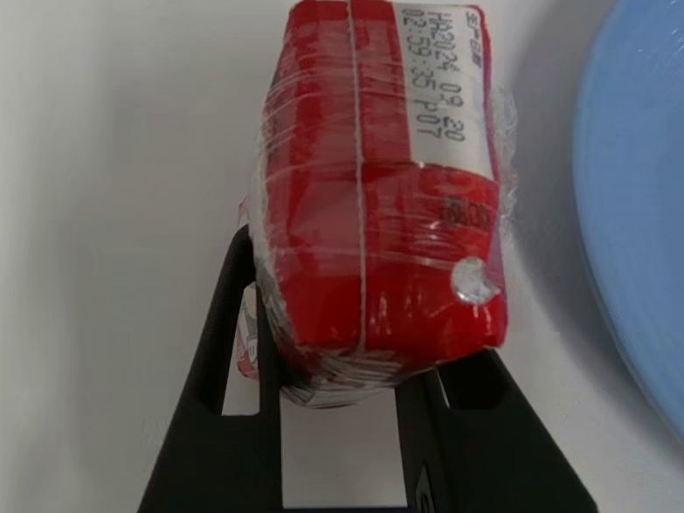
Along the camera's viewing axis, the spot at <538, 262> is 0.161m out.
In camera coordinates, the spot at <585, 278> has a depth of 0.160m.
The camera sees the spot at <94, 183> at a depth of 0.168m.
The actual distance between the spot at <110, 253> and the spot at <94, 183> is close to 0.024m.
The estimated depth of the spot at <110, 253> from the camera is 0.161m.
